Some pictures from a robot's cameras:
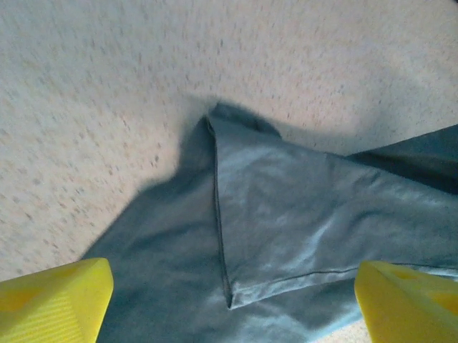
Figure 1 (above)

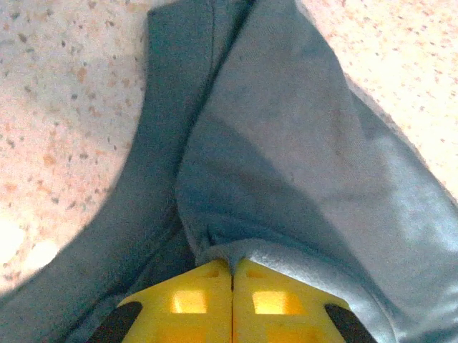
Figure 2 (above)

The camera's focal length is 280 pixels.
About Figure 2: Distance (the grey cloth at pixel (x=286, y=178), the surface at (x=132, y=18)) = 10 cm
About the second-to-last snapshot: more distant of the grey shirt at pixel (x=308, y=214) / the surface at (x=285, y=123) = the surface at (x=285, y=123)
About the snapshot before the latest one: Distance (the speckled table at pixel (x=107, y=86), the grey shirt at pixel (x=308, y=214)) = 21 cm
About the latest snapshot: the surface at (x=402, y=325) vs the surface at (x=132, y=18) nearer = the surface at (x=132, y=18)
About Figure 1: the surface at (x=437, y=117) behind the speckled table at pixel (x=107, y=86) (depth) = 20 cm
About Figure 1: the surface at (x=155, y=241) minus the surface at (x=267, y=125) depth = -5 cm
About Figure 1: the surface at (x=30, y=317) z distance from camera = 6 cm
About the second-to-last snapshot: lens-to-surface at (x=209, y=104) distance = 28 cm
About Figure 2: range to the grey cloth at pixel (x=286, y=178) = 15 cm
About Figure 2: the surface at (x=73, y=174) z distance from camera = 12 cm
